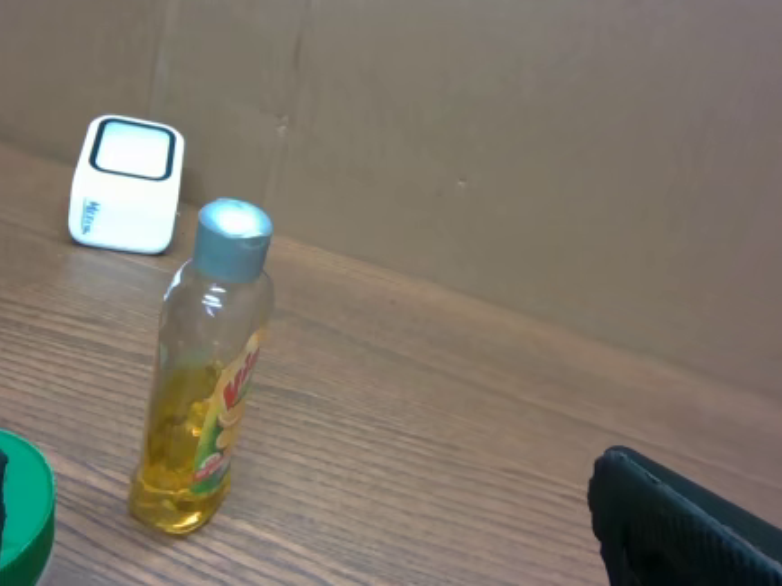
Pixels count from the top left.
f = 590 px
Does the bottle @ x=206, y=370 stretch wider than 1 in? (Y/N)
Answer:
Y
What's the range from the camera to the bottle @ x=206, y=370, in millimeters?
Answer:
It's 245 mm away.
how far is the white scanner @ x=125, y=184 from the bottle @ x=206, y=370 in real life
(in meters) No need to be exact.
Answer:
Close to 0.31 m.
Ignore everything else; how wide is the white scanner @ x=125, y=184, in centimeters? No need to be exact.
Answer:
Maybe 9 cm.
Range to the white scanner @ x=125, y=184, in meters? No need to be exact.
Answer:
Depth: 0.51 m.
